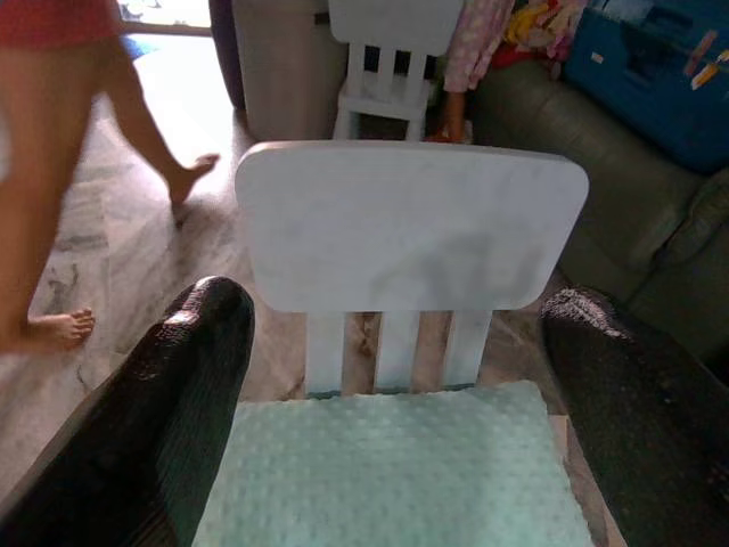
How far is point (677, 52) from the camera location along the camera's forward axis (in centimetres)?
91.9

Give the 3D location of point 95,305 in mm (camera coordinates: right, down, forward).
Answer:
(-635, 82, 1072)

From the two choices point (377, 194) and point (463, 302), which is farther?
point (463, 302)

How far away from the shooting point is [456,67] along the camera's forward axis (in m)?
1.512

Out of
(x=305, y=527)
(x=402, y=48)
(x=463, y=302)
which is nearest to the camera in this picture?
(x=305, y=527)

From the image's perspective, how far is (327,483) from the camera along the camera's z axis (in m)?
0.468

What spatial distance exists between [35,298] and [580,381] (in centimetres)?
127.9

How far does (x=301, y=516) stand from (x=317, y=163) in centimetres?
34.2

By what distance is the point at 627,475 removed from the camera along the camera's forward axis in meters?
0.072

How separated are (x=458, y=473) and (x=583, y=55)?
112.5 centimetres

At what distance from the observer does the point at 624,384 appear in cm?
7.2

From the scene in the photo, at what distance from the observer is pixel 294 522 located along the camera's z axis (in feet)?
1.457

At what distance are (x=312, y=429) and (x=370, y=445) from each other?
0.218 ft

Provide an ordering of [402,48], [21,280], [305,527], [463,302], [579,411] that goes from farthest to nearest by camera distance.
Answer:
1. [402,48]
2. [21,280]
3. [463,302]
4. [305,527]
5. [579,411]

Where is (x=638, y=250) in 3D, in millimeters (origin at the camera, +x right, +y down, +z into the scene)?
(554, -43, 941)

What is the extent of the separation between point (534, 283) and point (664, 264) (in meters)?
0.554

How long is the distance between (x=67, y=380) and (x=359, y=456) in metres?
0.746

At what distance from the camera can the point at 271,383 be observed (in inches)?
38.04

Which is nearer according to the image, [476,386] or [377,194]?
[377,194]

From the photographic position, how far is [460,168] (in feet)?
1.509

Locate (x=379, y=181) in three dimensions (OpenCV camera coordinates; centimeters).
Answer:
(1.2, -8.8, 45.6)

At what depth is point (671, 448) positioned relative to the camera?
6.2 centimetres

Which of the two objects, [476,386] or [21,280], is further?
[21,280]
